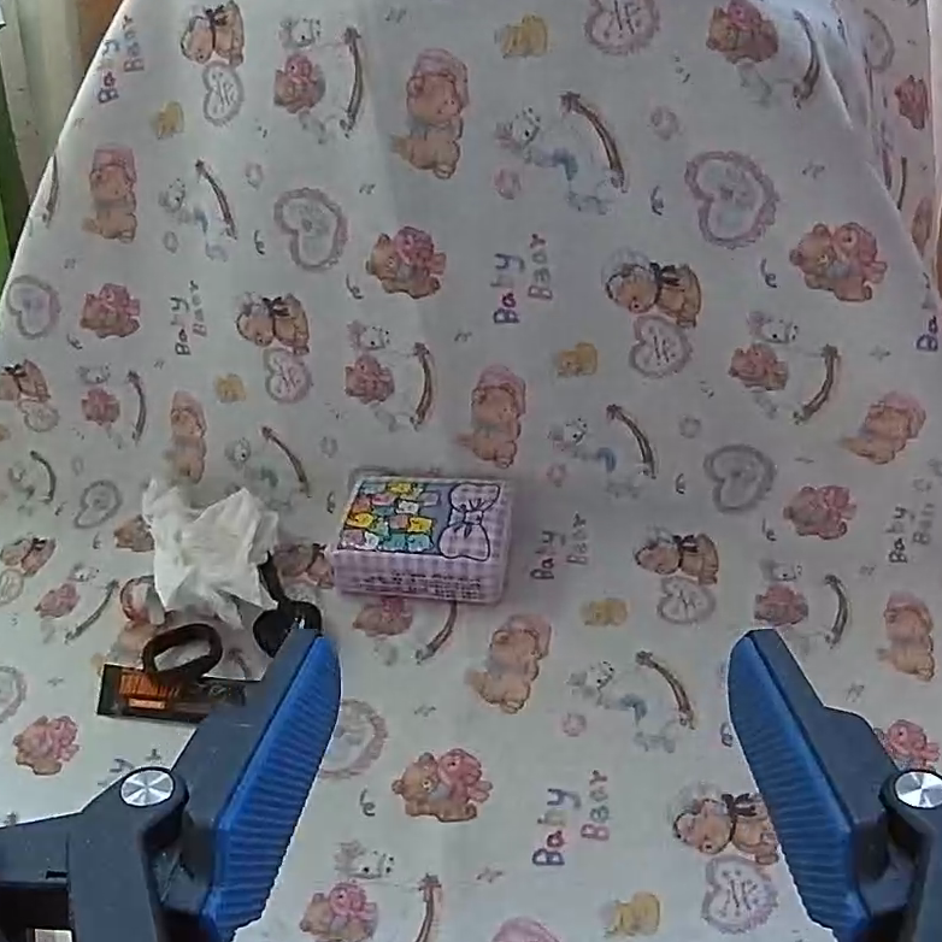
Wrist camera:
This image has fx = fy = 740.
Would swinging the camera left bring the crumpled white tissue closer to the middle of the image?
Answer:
yes
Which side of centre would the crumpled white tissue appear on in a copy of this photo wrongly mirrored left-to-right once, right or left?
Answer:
right
